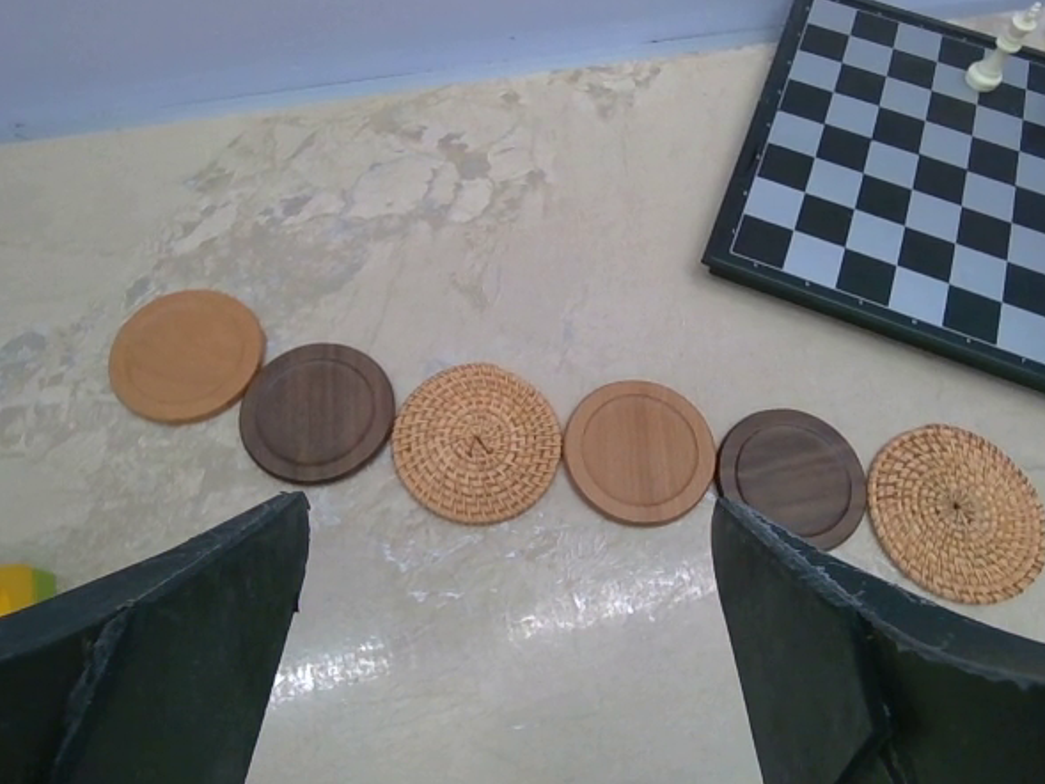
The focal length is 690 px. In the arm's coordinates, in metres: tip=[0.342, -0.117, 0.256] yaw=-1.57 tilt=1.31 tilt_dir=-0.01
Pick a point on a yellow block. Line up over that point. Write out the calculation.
Yellow block: at (0, 589)
Where the gripper would land: (511, 651)
Error right in the image ≈ -0.239 m
Error up in the image ≈ 0.021 m
Image right, in the arm's axes = (cos(yaw), sin(yaw)) = (cos(-1.57), sin(-1.57)) = (0.001, -1.000)
Image up, in the arm's axes = (-sin(yaw), cos(yaw)) = (1.000, 0.001)
Move = error right × image right + error up × image up = -0.239 × (0.001, -1.000) + 0.021 × (1.000, 0.001) = (0.021, 0.239) m
New position = tip + move = (0.342, -0.117) + (0.021, 0.239) = (0.363, 0.122) m
Distance to move = √(0.021² + 0.239²) = 0.240 m
Lined up to begin with (within 0.02 m)? 0.240 ≥ 0.02, so no
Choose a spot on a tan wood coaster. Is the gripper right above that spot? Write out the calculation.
Tan wood coaster: at (187, 353)
Where the gripper would land: (511, 651)
Error right in the image ≈ -0.198 m
Error up in the image ≈ 0.168 m
Image right, in the arm's axes = (cos(yaw), sin(yaw)) = (cos(-1.57), sin(-1.57)) = (0.001, -1.000)
Image up, in the arm's axes = (-sin(yaw), cos(yaw)) = (1.000, 0.001)
Move = error right × image right + error up × image up = -0.198 × (0.001, -1.000) + 0.168 × (1.000, 0.001) = (0.168, 0.198) m
New position = tip + move = (0.342, -0.117) + (0.168, 0.198) = (0.510, 0.081) m
Distance to move = √(0.168² + 0.198²) = 0.260 m
Lined up (within 0.02 m)? 0.260 ≥ 0.02, so no
